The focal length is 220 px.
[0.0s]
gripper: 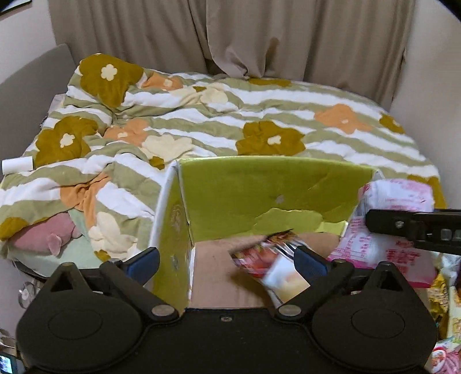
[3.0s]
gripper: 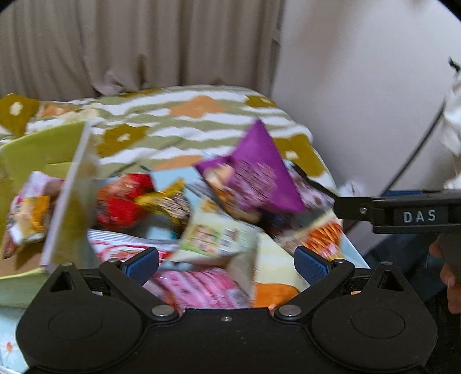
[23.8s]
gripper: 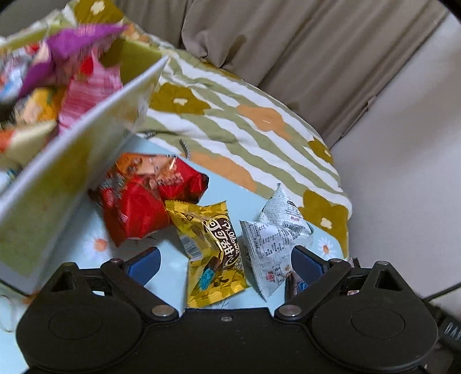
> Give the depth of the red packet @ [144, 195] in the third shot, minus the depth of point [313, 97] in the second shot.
-85.4 centimetres
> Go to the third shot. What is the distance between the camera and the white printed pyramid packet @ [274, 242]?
Around 21.6 centimetres
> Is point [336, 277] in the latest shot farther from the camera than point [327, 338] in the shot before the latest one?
Yes
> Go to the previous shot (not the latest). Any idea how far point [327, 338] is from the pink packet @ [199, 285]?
Around 19.6 centimetres
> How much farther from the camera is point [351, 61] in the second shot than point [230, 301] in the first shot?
44.5 centimetres
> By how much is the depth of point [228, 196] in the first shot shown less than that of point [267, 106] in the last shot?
72.6 centimetres
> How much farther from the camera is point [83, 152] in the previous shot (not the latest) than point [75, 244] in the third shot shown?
10.1 centimetres
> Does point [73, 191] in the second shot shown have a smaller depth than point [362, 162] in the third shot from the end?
Yes
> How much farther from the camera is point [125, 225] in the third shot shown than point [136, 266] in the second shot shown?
5.1 centimetres
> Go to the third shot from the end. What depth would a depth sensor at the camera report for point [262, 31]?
Around 85.0 centimetres
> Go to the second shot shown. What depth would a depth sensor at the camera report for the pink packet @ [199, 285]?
Around 22.2 centimetres
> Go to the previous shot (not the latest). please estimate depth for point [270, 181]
Around 27.2 centimetres
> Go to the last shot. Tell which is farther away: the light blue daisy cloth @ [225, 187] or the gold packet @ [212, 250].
The light blue daisy cloth
